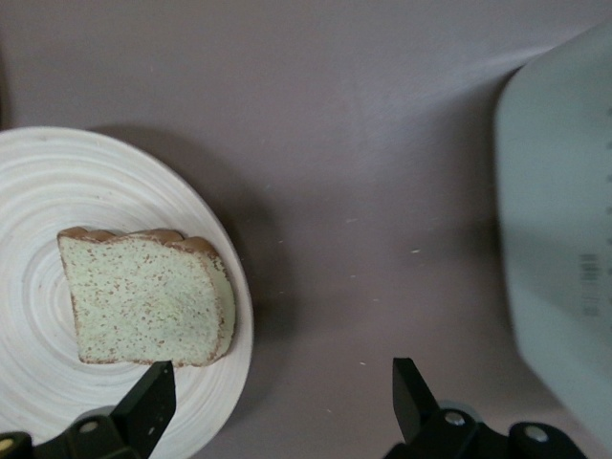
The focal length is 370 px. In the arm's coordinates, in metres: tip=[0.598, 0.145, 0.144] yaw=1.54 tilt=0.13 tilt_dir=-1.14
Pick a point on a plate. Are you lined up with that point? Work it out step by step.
Plate: at (64, 177)
Spot straight below the gripper: (314, 270)
Gap right in the image ≈ -0.195 m
Gap up in the image ≈ 0.080 m
Image right, in the arm's axes = (cos(yaw), sin(yaw)) = (cos(1.54), sin(1.54)) = (0.031, 1.000)
Image up, in the arm's axes = (-sin(yaw), cos(yaw)) = (-1.000, 0.031)
Move = gap right × image right + gap up × image up = -0.195 × (0.031, 1.000) + 0.080 × (-1.000, 0.031) = (-0.086, -0.193) m
New position = tip + move = (0.598, 0.145) + (-0.086, -0.193) = (0.512, -0.048) m
Distance to move = √((-0.086)² + (-0.193)²) = 0.211 m
Lined up (within 0.02 m)? 0.211 ≥ 0.02, so no
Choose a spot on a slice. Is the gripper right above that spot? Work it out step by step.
Slice: at (151, 294)
Spot straight below the gripper: (314, 270)
Gap right in the image ≈ -0.126 m
Gap up in the image ≈ -0.012 m
Image right, in the arm's axes = (cos(yaw), sin(yaw)) = (cos(1.54), sin(1.54)) = (0.031, 1.000)
Image up, in the arm's axes = (-sin(yaw), cos(yaw)) = (-1.000, 0.031)
Move = gap right × image right + gap up × image up = -0.126 × (0.031, 1.000) + (-0.012) × (-1.000, 0.031) = (0.008, -0.126) m
New position = tip + move = (0.598, 0.145) + (0.008, -0.126) = (0.606, 0.019) m
Distance to move = √(0.008² + (-0.126)²) = 0.126 m
Lined up (within 0.02 m)? 0.126 ≥ 0.02, so no
